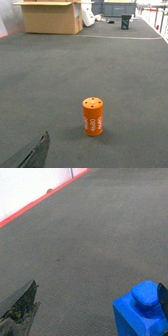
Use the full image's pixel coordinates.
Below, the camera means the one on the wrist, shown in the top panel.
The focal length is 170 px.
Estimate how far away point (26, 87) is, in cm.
62.4
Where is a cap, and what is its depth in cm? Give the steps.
Location: (93, 116)
Edge pixels: (92, 97), (92, 136)
Size in the image = 136 − 97 = 39 px
Real size ≈ 9.1 cm
Distance = focal length × real size / size in the image = 170 × 9.1 / 39 = 39.7 cm
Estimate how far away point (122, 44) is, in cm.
118.1
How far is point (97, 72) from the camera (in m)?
0.743
